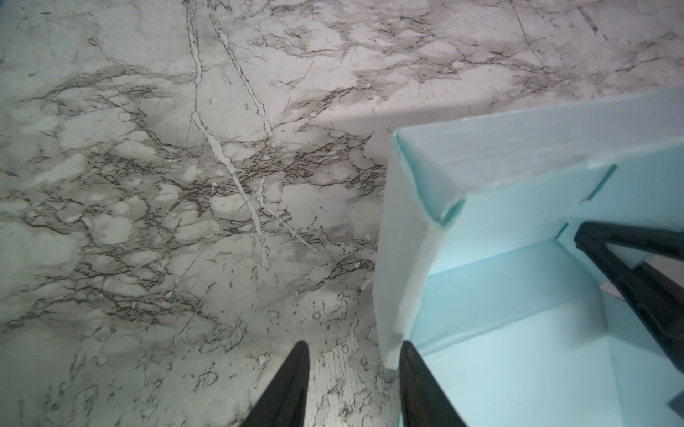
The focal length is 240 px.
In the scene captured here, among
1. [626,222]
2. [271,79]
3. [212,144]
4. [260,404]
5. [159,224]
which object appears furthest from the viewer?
[271,79]

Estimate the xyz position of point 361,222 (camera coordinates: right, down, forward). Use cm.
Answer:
(0.8, 0.2, 20.6)

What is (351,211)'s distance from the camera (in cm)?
20.8

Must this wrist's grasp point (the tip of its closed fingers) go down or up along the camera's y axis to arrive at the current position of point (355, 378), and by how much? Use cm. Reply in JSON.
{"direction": "down", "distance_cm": 5.7}

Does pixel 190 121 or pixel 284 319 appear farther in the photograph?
pixel 190 121

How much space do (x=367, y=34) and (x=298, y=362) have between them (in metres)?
0.304

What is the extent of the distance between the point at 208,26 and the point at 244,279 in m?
0.255

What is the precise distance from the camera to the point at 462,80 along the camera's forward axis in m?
0.257

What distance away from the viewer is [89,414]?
15.6 centimetres

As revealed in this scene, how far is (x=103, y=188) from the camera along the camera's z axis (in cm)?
19.8

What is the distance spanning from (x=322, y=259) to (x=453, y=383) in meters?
0.117

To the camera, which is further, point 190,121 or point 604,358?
point 190,121

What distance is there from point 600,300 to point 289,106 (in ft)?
0.934

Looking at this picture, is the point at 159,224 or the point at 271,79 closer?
the point at 159,224

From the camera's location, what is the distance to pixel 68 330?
0.169 m

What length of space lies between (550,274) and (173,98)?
34.3 centimetres

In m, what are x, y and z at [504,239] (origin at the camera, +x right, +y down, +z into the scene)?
(0.102, 0.012, 0.159)

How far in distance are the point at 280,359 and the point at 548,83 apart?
0.370m

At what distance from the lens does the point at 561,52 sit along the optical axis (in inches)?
11.04

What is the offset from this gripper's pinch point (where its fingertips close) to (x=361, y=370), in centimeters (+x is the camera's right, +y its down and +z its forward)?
(0.7, 5.2, 8.1)

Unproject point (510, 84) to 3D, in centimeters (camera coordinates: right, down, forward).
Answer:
(17.2, -13.8, 26.1)

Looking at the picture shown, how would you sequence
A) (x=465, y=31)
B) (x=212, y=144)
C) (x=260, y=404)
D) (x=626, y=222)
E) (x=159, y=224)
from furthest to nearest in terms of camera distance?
1. (x=465, y=31)
2. (x=212, y=144)
3. (x=159, y=224)
4. (x=626, y=222)
5. (x=260, y=404)

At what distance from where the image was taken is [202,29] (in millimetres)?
251

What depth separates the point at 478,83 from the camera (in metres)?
0.258

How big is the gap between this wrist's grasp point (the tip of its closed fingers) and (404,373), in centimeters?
2.2

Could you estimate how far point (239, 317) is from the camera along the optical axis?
7.03 inches

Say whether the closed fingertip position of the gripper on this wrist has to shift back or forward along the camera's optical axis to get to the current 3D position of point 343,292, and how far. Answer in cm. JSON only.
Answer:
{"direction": "forward", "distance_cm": 9.5}
